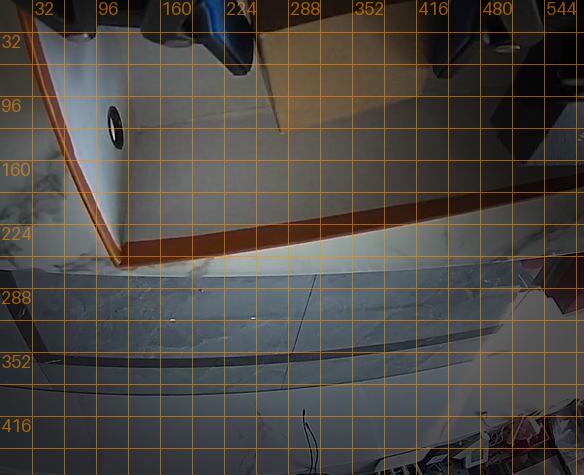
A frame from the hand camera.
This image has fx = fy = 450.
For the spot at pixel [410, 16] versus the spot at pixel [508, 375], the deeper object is the spot at pixel [508, 375].
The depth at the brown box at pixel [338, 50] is 113mm.
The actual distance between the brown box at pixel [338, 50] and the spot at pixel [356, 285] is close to 1053mm.
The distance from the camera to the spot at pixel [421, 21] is 108mm.
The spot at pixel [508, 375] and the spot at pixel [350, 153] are 1708mm apart.
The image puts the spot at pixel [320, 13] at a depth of 102mm.
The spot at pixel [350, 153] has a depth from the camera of 246mm.
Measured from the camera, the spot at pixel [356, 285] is 1141mm away.
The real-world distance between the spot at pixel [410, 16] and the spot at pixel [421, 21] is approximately 5mm.
